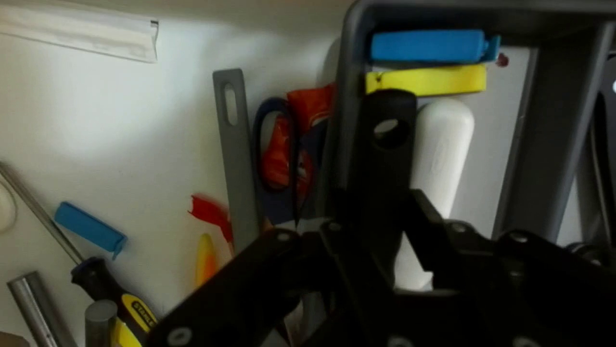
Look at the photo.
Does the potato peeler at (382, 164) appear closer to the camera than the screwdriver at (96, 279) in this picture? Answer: yep
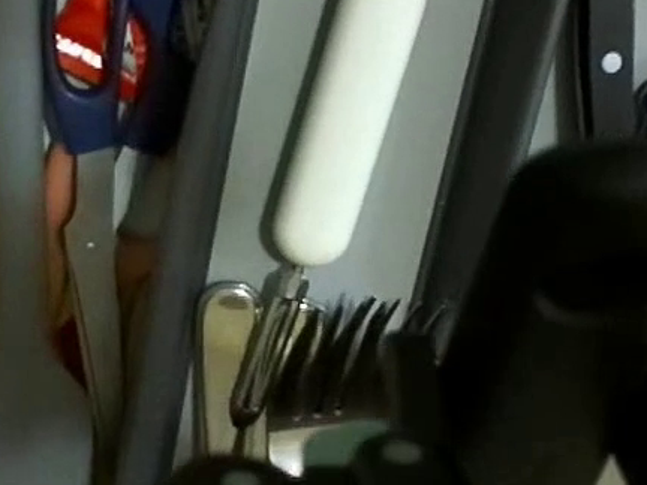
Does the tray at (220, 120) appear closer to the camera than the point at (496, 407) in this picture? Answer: nope
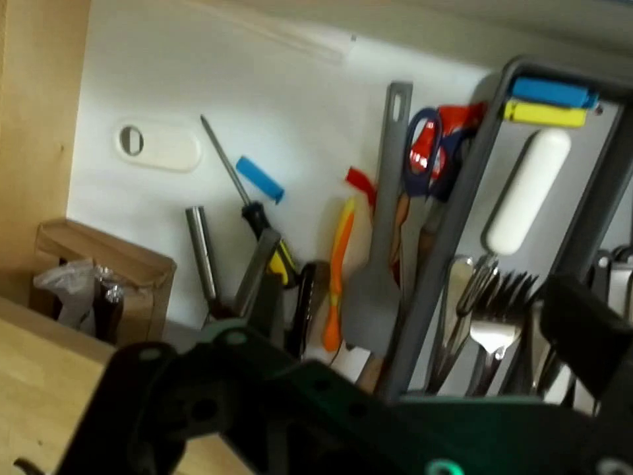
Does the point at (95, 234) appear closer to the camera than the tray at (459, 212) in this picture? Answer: nope
